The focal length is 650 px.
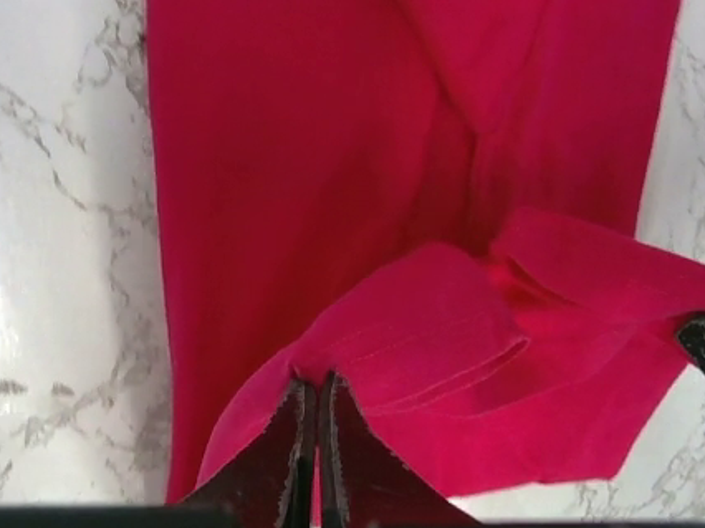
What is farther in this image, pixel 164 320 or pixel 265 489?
pixel 164 320

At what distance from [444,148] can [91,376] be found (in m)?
0.170

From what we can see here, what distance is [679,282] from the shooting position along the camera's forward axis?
23.1 centimetres

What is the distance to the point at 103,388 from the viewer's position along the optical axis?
256mm

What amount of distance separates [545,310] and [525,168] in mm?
74

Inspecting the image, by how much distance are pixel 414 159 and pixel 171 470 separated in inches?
6.62

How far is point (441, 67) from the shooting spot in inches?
10.06

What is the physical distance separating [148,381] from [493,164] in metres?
0.171

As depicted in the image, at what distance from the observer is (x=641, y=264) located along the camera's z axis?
23.5cm

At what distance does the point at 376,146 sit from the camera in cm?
25.8

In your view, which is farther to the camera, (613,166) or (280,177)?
(613,166)

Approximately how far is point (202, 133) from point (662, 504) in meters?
0.382

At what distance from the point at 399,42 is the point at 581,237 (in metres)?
0.098

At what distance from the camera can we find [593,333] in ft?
0.799

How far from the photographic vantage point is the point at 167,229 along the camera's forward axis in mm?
240

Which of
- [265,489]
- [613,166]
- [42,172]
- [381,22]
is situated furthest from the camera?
[613,166]

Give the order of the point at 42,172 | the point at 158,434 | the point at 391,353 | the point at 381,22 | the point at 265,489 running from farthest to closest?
the point at 158,434 > the point at 381,22 > the point at 42,172 > the point at 391,353 > the point at 265,489

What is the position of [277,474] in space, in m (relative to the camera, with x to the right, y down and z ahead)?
(-0.010, 0.028, 0.086)

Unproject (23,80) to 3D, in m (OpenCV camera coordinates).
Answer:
(-0.108, -0.060, 0.211)

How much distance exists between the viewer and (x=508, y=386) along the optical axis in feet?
0.819

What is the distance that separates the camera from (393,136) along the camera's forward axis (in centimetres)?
25.9

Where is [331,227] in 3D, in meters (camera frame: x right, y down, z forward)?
(-0.009, -0.014, 0.262)

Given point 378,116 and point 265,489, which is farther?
point 378,116
